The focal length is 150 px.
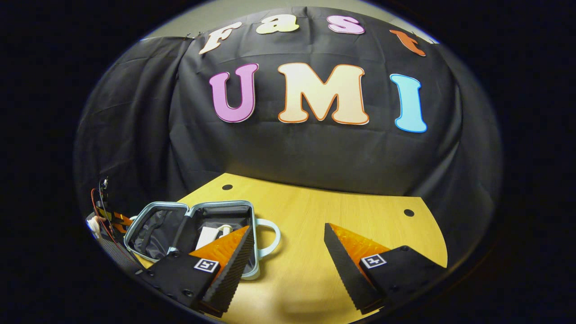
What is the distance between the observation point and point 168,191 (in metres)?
0.824

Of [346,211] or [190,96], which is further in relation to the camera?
[190,96]

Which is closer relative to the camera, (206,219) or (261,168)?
(206,219)

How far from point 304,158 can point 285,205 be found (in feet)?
0.829

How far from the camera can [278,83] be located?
53.8 centimetres

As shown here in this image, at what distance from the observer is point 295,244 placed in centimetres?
38.9

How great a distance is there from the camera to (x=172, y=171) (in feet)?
2.801

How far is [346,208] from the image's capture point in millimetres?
553

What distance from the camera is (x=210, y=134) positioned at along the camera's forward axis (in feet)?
2.348

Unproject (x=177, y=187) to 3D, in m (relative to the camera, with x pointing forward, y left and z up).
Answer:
(0.905, 0.902, -0.203)

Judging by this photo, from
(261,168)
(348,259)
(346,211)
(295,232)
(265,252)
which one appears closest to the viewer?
(348,259)

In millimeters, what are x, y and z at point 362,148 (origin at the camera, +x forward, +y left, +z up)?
(550, -315, 85)

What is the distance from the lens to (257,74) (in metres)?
0.536

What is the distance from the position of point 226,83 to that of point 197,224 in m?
0.734

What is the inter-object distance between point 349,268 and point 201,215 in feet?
1.793

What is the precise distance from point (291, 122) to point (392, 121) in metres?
0.446

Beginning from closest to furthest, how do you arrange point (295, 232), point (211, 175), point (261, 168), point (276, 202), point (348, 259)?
1. point (348, 259)
2. point (295, 232)
3. point (276, 202)
4. point (261, 168)
5. point (211, 175)

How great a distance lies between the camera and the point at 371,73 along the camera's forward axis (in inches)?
16.78

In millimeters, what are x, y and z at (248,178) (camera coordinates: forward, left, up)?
(865, 244, -88)

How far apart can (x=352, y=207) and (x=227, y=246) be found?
576 millimetres

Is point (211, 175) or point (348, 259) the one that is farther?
point (211, 175)

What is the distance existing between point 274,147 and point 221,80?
19.89 inches

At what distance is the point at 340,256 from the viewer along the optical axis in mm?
91
